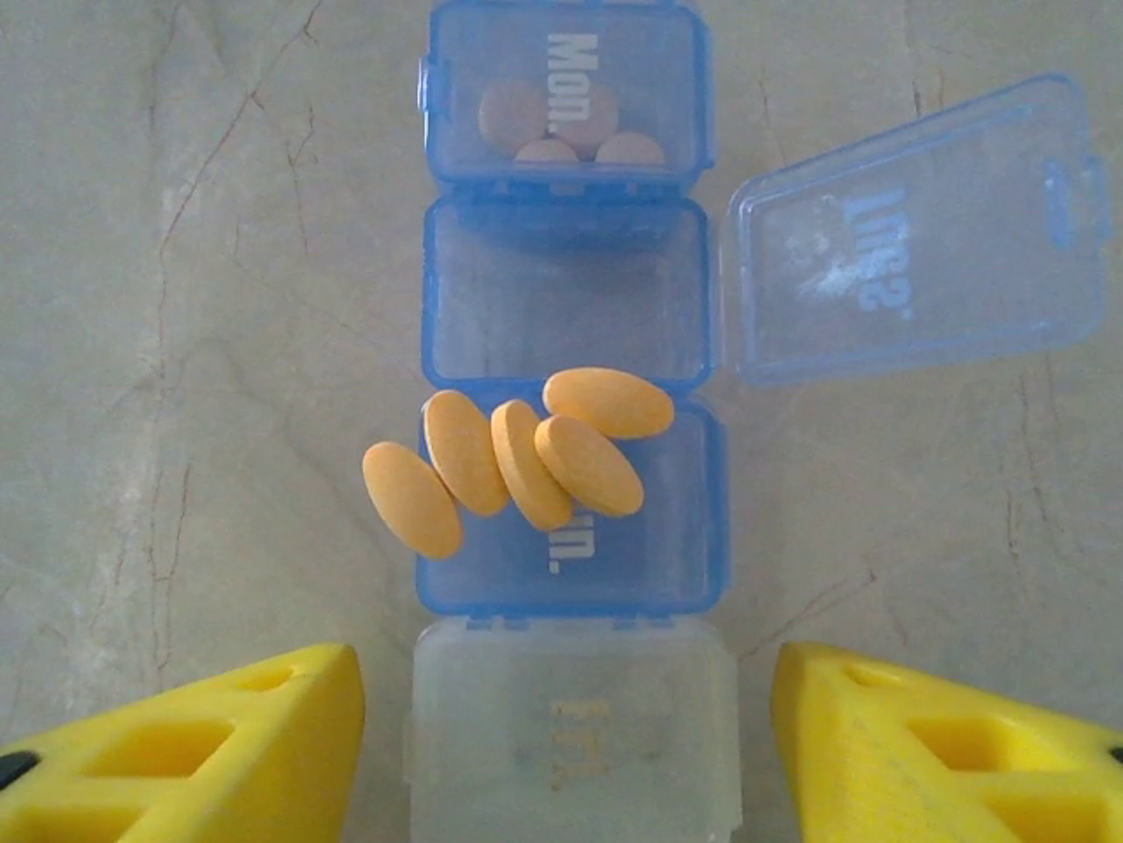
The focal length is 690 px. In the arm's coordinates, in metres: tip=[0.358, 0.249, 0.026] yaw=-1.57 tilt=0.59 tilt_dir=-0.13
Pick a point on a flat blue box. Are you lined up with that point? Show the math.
Flat blue box: pixel (571, 317)
Going straight down, the gripper lands at: (564, 684)
Error right in the picture: about 0.003 m
Error up in the picture: about 0.055 m
Picture right, in the arm's axes = (cos(yaw), sin(yaw)) = (cos(-1.57), sin(-1.57)) = (0.001, -1.000)
Picture up, in the arm's axes = (-sin(yaw), cos(yaw)) = (1.000, 0.001)
Move = error right * picture right + error up * picture up = 0.003 * (0.001, -1.000) + 0.055 * (1.000, 0.001) = (0.055, -0.003) m
New position = tip + move = (0.358, 0.249) + (0.055, -0.003) = (0.413, 0.246) m
Distance to move = sqrt(0.055^2 + (-0.003)^2) = 0.055 m
Lined up (within 0.02 m)? 0.055 >= 0.02, so no
